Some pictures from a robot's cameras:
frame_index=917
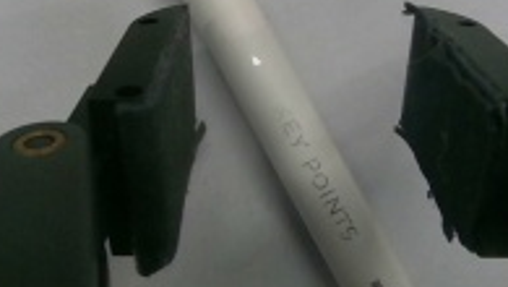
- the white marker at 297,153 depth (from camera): 10.7 cm
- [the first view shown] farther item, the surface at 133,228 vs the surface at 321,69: the surface at 321,69
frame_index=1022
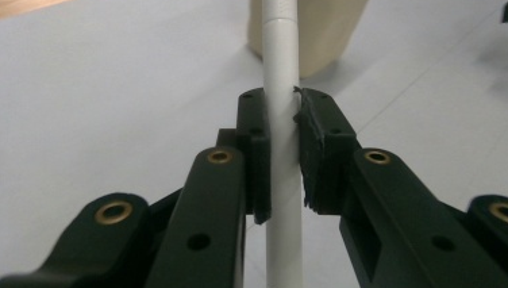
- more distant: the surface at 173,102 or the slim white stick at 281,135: the surface at 173,102
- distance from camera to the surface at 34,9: 28.9 cm
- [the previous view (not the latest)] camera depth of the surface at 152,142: 7.6 cm
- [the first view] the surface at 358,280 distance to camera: 10.5 cm
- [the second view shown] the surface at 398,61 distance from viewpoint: 31.1 cm
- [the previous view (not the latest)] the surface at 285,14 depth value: 11.8 cm
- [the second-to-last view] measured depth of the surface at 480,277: 11.9 cm
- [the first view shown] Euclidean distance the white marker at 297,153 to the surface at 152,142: 3.8 cm
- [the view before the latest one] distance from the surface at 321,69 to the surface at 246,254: 4.1 cm
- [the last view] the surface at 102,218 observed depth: 6.1 cm
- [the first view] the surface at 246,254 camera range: 11.5 cm
